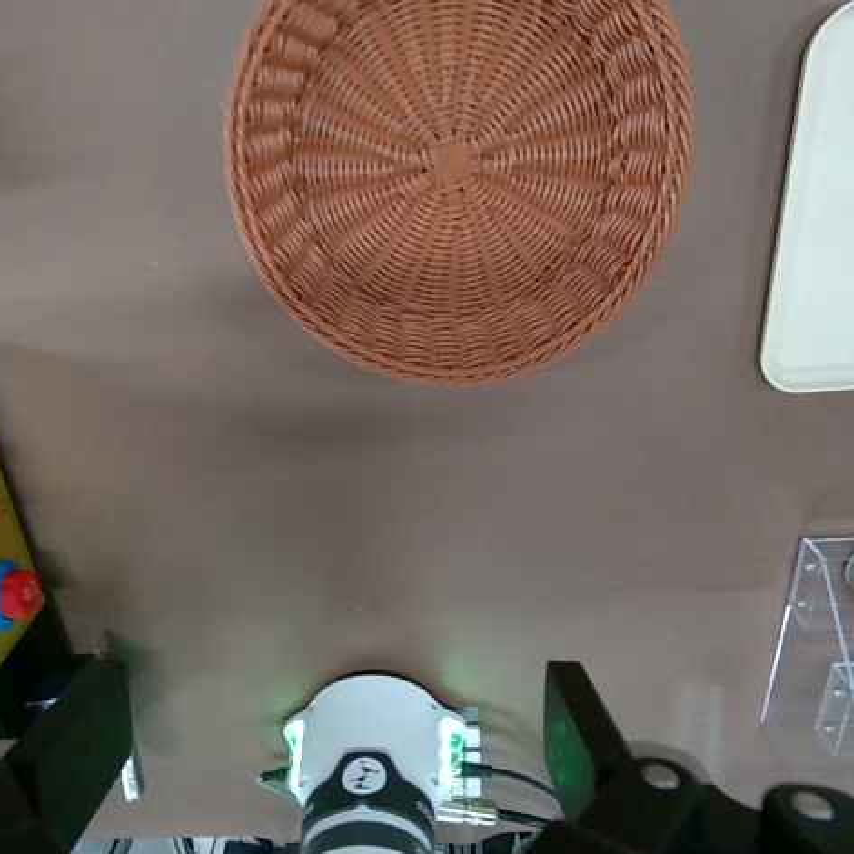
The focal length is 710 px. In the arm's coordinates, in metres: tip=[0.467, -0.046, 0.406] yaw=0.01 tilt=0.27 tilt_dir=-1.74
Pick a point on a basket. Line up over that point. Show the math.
Basket: at (460, 171)
Spot straight below the gripper: (401, 290)
Offset right in the image ≈ 0.042 m
Offset up in the image ≈ 0.083 m
Image right, in the arm's axes = (cos(yaw), sin(yaw)) = (cos(0.01), sin(0.01)) = (1.000, 0.010)
Image up, in the arm's axes = (-sin(yaw), cos(yaw)) = (-0.010, 1.000)
Move = offset right × image right + offset up × image up = 0.042 × (1.000, 0.010) + 0.083 × (-0.010, 1.000) = (0.041, 0.083) m
New position = tip + move = (0.467, -0.046) + (0.041, 0.083) = (0.508, 0.037) m
Length of the move = √(0.041² + 0.083²) = 0.093 m
Lined up before the move (within 0.02 m)? 0.093 ≥ 0.02, so no
